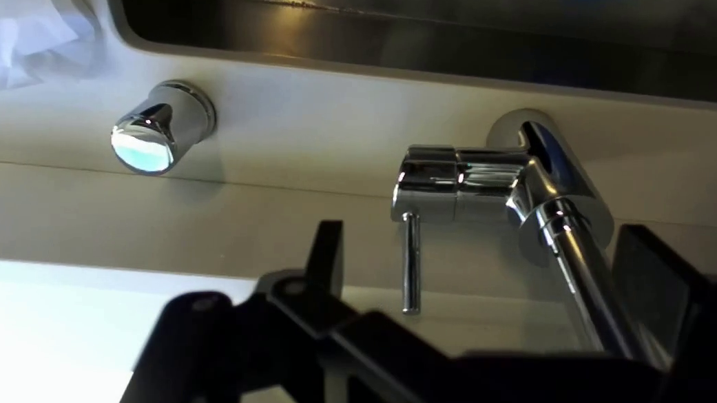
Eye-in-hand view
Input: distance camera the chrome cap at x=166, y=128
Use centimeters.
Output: 30.7cm
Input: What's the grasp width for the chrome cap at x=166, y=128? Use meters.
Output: 0.041m
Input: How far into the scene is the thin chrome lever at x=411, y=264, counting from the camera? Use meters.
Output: 0.284m
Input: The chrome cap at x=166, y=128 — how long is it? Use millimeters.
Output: 72mm
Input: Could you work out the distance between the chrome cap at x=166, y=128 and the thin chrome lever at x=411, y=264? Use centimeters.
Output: 16.9cm
